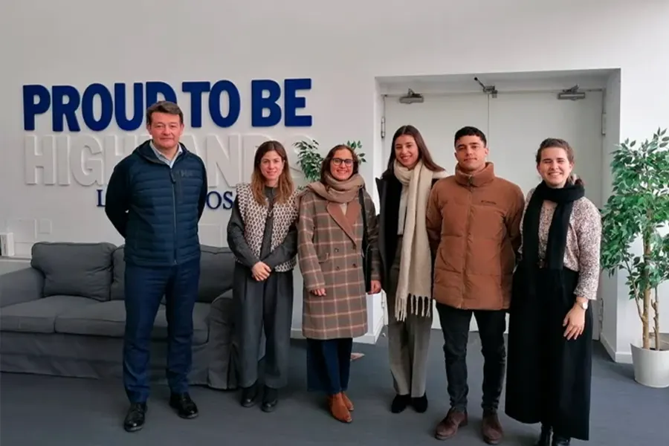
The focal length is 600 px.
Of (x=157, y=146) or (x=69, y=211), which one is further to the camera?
(x=69, y=211)

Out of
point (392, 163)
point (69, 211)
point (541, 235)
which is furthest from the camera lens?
point (69, 211)

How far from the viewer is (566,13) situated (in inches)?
159

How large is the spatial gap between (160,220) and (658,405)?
9.46 feet

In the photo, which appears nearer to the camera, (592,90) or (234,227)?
(234,227)

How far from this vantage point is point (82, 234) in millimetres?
4918

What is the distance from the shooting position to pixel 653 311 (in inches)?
157

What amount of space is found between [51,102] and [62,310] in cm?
194

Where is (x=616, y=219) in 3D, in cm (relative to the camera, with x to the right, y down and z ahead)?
(168, -2, 356)

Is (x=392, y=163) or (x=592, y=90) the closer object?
(x=392, y=163)

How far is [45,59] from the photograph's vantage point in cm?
487

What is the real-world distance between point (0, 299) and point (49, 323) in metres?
0.60

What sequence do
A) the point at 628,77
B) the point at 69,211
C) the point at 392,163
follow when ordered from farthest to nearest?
the point at 69,211 > the point at 628,77 > the point at 392,163

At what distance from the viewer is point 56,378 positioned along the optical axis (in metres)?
3.75

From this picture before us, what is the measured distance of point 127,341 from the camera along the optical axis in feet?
10.1

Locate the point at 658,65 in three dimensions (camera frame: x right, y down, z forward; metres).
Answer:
(2.14, -1.03, 3.93)

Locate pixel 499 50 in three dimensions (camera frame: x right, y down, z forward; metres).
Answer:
(1.15, -1.19, 4.15)

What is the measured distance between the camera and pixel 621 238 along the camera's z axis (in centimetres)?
355

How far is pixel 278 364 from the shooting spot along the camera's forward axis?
326 centimetres

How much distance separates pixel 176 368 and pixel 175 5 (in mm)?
2838

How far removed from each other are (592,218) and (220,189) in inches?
115

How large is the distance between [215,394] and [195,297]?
646mm

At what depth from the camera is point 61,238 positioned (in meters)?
4.95
